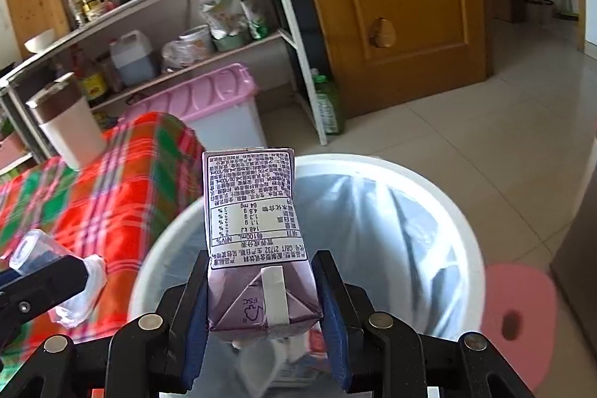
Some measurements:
Question: How wide do my fingers need to spread to hold the purple drink carton at (254, 227)? Answer in a sentence.
Answer: Edge to edge, the purple drink carton at (254, 227) spans 3.2 cm.

Question: Depth to the purple drink carton at (254, 227), please. Answer in a sentence.
Answer: The purple drink carton at (254, 227) is at a depth of 10.7 cm.

